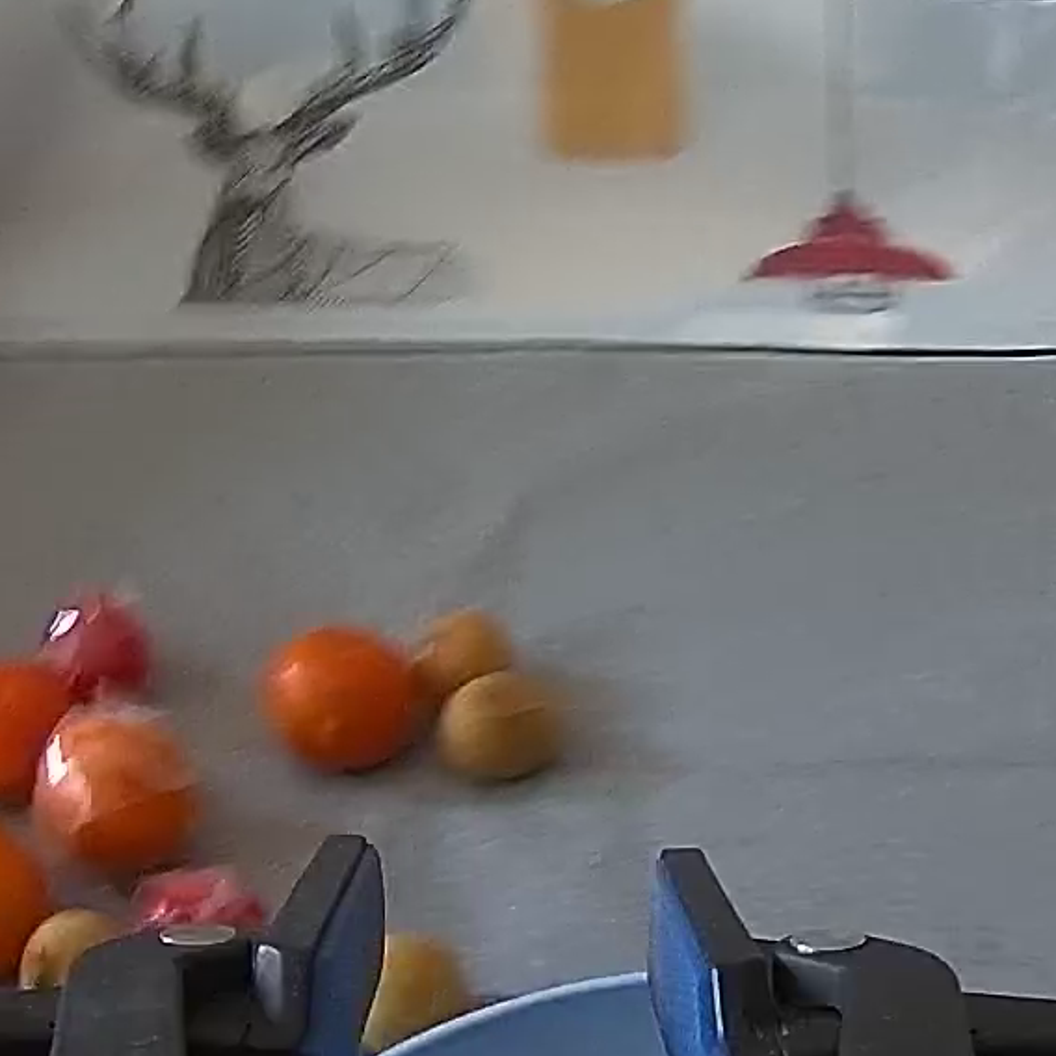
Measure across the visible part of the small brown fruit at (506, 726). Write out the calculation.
Real size ≈ 3.0 cm
Edges: (439, 726), (560, 726)
Size in the image = 560 - 439 = 121 px
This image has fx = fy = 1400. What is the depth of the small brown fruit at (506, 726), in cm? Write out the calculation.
Depth = focal length · real size / size in the image = 1400 · 3.0 / 121 = 34.7 cm
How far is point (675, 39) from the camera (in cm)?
56.8
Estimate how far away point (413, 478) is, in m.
0.46
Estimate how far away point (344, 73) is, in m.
0.60
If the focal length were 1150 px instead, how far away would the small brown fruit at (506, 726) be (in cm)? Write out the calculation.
Depth = focal length · real size / size in the image = 1150 · 3.0 / 121 = 28.5 cm
